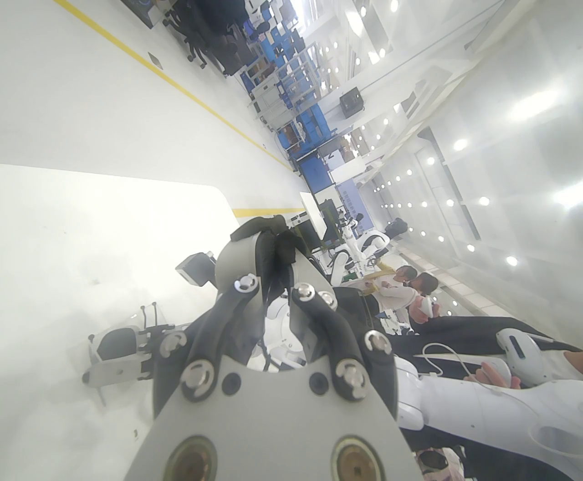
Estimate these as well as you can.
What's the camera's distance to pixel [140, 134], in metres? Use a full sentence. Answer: Along the camera's viewing axis, pixel [140, 134] is 1.456 metres out.
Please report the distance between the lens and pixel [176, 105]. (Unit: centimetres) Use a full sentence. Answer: In camera coordinates, pixel [176, 105] has a depth of 202.7 centimetres.
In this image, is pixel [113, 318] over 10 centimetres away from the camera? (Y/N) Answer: Y.
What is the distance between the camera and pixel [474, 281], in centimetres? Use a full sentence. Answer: The distance between the lens and pixel [474, 281] is 553.7 centimetres.
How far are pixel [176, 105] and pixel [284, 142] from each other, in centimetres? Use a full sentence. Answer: In the real scene, pixel [176, 105] and pixel [284, 142] are separated by 419.9 centimetres, point to point.
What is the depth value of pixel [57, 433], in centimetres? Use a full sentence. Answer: Seen from the camera, pixel [57, 433] lies at a depth of 21.3 centimetres.
